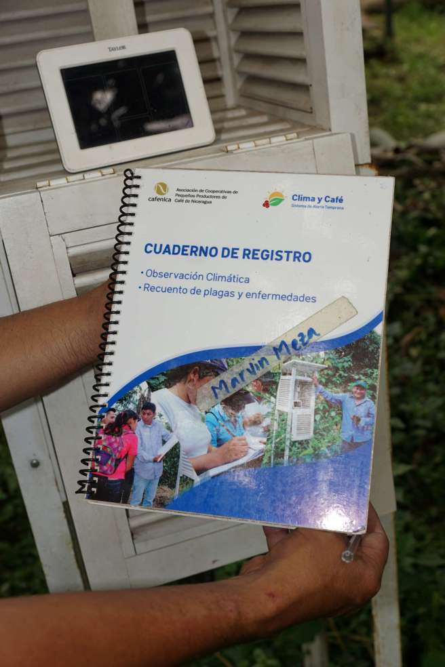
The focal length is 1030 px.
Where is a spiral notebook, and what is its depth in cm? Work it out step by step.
Pixel: (243, 348)
Edges: (213, 516), (273, 174)
Size in pixels = √((273 - 213)² + (516 - 174)²) = 347 px
Actual size ≈ 27.3 cm
Distance = focal length · actual size / size in pixels = 1030 · 27.3 / 347 = 81.0 cm
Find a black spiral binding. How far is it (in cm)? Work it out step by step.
Pixel: (106, 334)
Edges: (87, 494), (130, 169)
Size in pixels = √((130 - 87)² + (494 - 169)²) = 328 px
Actual size ≈ 26.7 cm
Distance = focal length · actual size / size in pixels = 1030 · 26.7 / 328 = 83.8 cm
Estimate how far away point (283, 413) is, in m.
0.798
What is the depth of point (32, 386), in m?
0.892
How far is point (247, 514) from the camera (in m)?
0.787
